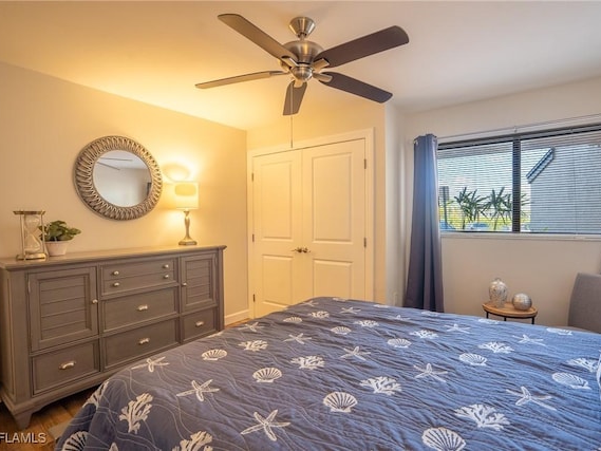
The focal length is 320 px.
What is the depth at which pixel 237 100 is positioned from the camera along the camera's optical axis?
303 cm

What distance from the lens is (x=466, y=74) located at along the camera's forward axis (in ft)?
8.04

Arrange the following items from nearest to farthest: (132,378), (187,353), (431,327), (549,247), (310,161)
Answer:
1. (132,378)
2. (187,353)
3. (431,327)
4. (549,247)
5. (310,161)

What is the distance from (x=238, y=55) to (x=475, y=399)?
91.0 inches

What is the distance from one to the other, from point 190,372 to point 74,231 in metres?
1.83

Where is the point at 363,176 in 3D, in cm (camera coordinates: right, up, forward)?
(64, 49, 314)

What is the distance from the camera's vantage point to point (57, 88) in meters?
2.55

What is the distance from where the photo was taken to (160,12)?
68.8 inches

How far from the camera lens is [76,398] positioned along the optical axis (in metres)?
2.36

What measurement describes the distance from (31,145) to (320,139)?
8.09 ft

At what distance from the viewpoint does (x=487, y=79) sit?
2536mm

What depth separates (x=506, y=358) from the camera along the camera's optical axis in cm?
125

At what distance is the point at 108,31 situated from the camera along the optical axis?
1.92 meters

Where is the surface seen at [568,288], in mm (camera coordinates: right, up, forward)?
(2259, -533, 2574)

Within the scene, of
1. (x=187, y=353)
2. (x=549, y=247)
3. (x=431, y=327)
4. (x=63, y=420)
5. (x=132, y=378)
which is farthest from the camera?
(x=549, y=247)

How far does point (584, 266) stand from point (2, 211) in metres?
4.46

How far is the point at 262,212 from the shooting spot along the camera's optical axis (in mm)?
3953

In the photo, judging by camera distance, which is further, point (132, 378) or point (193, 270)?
point (193, 270)

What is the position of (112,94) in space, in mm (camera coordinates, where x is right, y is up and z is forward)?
(-1667, 1165, 2867)

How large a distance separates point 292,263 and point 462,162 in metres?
2.13

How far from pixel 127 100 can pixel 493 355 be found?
3387 mm

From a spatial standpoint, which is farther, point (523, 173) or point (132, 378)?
point (523, 173)

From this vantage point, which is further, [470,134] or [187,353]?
[470,134]
